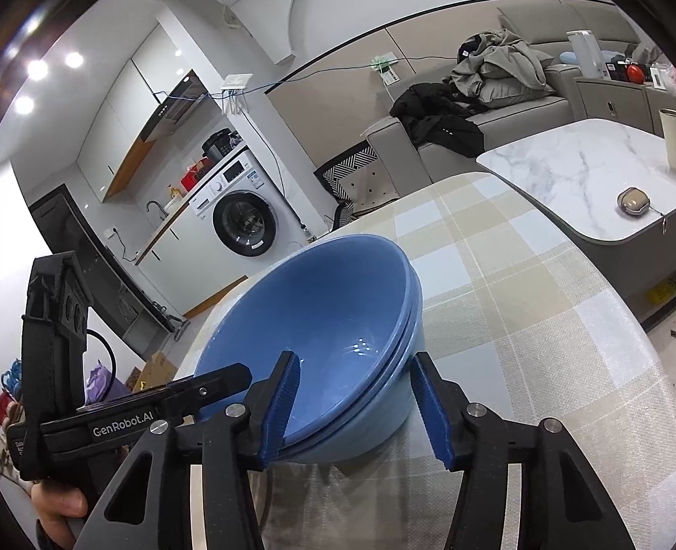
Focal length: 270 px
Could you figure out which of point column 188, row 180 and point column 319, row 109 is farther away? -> Point column 188, row 180.
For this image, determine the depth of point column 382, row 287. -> Approx. 0.2 metres.
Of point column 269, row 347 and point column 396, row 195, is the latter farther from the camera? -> Yes.
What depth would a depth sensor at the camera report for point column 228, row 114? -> Approx. 1.5 metres.
